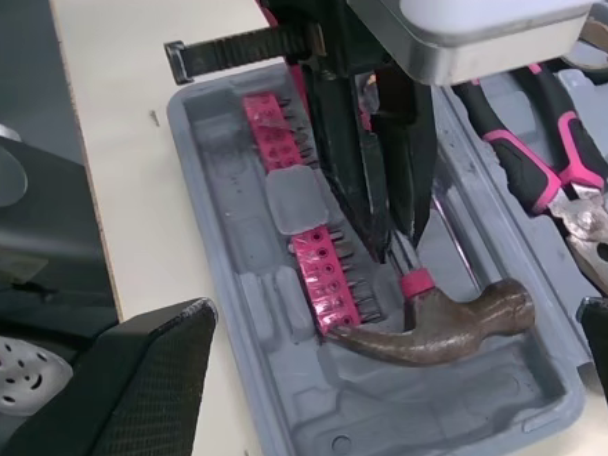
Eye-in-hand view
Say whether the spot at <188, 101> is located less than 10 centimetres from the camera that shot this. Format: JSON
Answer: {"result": false}
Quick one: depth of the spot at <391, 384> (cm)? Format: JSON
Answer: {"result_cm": 19.9}
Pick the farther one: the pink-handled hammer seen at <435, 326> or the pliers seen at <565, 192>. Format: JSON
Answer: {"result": "pliers"}
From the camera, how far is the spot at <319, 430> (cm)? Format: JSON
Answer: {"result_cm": 19.7}
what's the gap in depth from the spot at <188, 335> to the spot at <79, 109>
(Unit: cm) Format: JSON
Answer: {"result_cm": 19.7}
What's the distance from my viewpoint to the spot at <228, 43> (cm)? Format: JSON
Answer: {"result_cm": 17.1}
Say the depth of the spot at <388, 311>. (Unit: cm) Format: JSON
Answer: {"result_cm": 21.3}
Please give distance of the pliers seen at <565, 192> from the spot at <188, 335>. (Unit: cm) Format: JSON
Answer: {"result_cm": 20.4}
